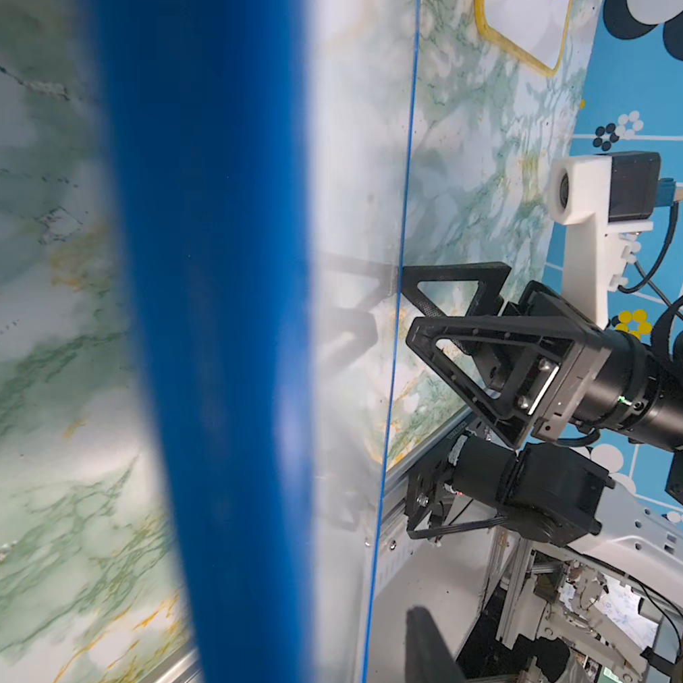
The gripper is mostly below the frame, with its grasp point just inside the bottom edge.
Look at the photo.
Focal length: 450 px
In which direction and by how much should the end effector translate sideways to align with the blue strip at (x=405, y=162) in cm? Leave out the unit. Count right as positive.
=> +3
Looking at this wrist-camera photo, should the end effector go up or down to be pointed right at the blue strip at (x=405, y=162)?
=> up
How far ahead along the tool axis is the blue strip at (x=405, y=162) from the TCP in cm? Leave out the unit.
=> 26
